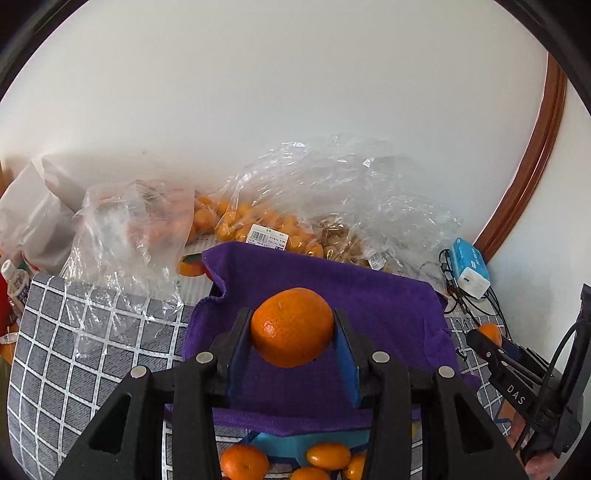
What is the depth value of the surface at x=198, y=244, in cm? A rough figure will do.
Approximately 32 cm
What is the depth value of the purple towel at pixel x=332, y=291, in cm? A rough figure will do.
Approximately 31 cm
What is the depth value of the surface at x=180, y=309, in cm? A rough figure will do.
Approximately 23 cm
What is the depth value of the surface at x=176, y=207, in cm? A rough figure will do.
Approximately 28 cm
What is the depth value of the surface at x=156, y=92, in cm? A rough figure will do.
Approximately 24 cm
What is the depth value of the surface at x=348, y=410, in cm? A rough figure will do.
Approximately 20 cm
